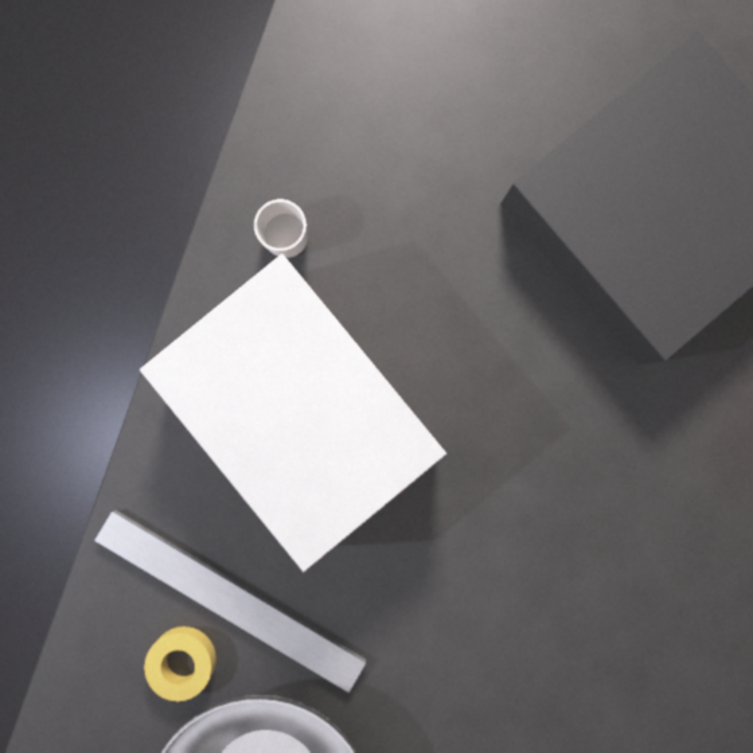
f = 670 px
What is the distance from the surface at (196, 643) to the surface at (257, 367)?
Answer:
Approximately 10.6 in
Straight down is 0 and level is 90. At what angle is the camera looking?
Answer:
Approximately 2°
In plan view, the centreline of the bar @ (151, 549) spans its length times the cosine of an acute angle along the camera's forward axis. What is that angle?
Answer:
Approximately 63°
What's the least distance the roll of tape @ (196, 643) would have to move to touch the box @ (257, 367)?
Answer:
Approximately 5.2 in
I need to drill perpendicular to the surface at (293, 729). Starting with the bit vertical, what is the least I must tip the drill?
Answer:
Approximately 23°
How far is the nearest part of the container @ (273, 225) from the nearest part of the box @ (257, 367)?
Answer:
Approximately 0.6 in
